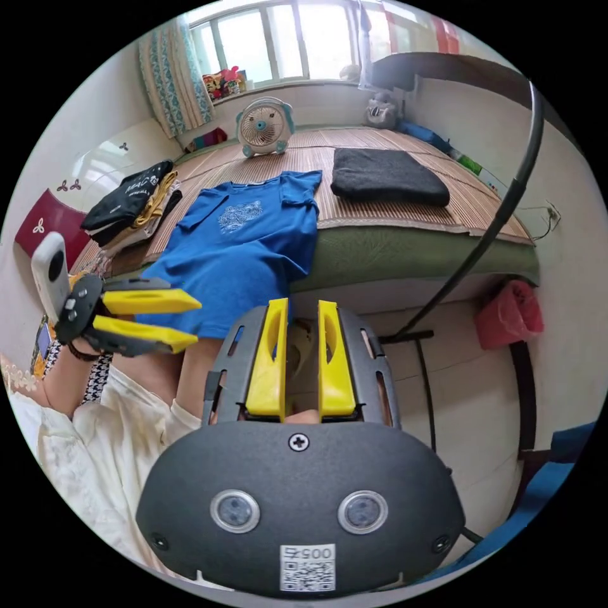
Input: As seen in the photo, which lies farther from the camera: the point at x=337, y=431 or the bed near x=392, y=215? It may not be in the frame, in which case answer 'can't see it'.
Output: the bed near x=392, y=215
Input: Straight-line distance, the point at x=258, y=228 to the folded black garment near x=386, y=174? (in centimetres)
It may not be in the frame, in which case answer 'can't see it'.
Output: 40.2 cm
